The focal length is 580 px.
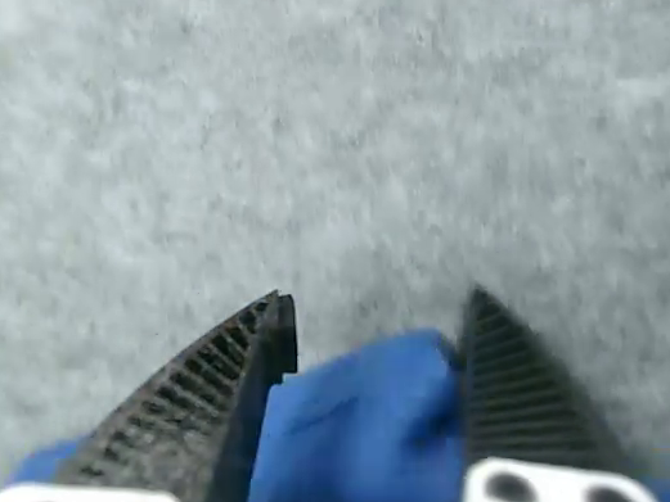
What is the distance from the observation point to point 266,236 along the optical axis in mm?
172

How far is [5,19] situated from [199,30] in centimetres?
9.1

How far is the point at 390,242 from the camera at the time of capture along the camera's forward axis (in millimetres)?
159

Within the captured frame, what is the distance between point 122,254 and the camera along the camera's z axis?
7.41 inches

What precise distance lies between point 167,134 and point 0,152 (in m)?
0.071

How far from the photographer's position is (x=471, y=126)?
0.159 m

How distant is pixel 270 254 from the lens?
0.170 metres

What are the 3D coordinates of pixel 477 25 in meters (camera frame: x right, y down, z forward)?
(0.041, -0.065, 0.165)

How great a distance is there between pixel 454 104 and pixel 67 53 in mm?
147

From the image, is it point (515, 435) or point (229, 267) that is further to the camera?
point (229, 267)

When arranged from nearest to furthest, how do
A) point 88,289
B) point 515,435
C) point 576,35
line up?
1. point 515,435
2. point 576,35
3. point 88,289

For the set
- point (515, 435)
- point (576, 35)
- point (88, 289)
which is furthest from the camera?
point (88, 289)

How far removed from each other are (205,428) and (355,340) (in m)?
0.070

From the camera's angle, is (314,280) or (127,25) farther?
(127,25)

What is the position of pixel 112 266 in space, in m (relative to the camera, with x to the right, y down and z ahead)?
(-0.072, 0.005, 0.189)

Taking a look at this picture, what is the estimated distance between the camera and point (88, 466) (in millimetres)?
85

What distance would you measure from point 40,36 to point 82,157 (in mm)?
59

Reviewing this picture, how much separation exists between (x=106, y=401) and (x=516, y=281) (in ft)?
0.409

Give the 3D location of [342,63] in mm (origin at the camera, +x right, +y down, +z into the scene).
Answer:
(2, -58, 177)

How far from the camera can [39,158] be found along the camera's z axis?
0.209 m

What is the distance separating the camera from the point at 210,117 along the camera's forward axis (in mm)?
189

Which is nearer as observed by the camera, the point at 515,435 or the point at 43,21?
the point at 515,435

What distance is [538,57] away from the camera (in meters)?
0.157
